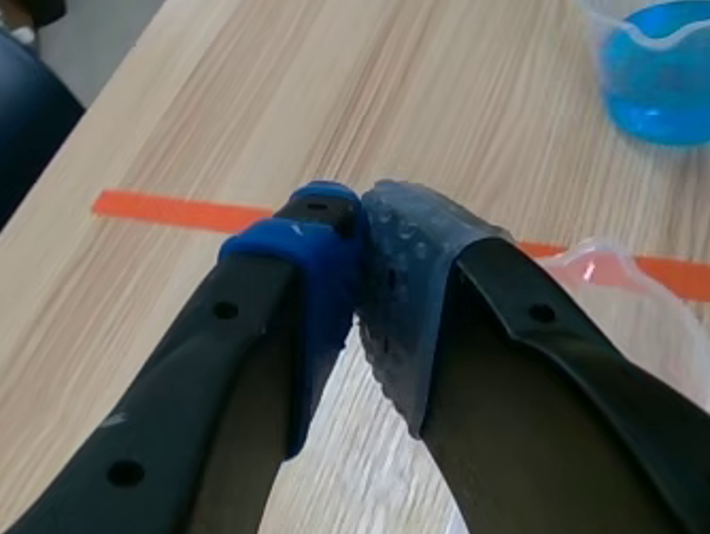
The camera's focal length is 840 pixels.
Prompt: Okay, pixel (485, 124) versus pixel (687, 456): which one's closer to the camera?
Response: pixel (687, 456)

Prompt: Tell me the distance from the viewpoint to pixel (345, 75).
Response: 21 inches

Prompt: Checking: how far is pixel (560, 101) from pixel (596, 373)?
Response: 16 inches

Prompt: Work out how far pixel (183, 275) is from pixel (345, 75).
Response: 7 inches

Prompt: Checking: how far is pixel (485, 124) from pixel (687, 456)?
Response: 16 inches

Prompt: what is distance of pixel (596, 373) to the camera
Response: 3 inches

